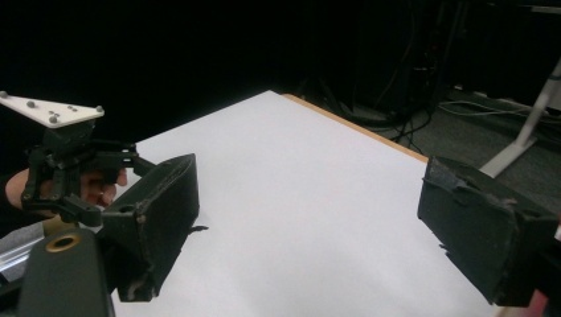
Could you estimate how far the point at column 279, row 193 is from the camera? Use millimeters. Number only.
458
What is the distance between the camera and the point at column 340, row 101? Use millimeters. Number only.
1735
camera to the point at column 290, row 276 distance pls
Use millimeters. Number only.
343
In this picture, how far from the camera is the point at column 110, row 229? Use millimeters. Number only.
62
What's the camera depth reading for the point at column 352, row 297? Use millimeters. Number only.
318
distance camera the point at column 547, row 56
Use millimeters. Number only.
1609
